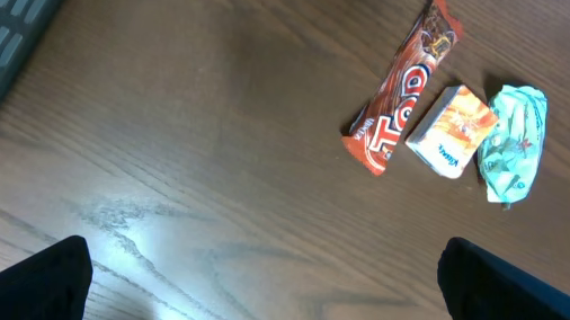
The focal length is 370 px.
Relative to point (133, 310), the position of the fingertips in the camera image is higher.
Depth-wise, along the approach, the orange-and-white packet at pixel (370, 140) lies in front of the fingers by 9 in.
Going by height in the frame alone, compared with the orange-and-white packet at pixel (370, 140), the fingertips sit lower.
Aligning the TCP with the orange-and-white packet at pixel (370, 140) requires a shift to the right.
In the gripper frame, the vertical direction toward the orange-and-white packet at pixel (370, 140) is down.
